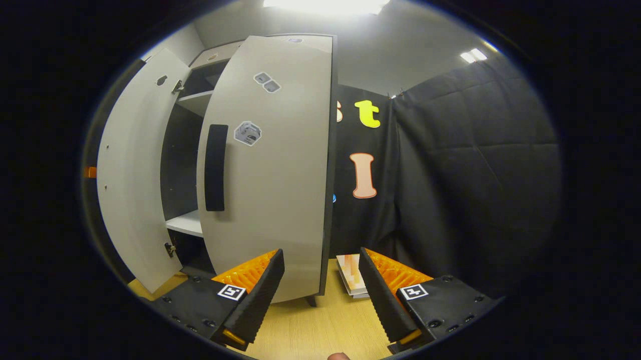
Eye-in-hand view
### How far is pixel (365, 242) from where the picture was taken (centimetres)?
Roughly 103.1 centimetres

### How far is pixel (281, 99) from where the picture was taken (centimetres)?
Roughly 25.0 centimetres

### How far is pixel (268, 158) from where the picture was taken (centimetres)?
Roughly 25.3 centimetres

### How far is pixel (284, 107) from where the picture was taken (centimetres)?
Roughly 25.3 centimetres

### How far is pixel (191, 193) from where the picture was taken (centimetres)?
Roughly 49.5 centimetres

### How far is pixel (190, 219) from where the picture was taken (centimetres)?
Roughly 42.4 centimetres

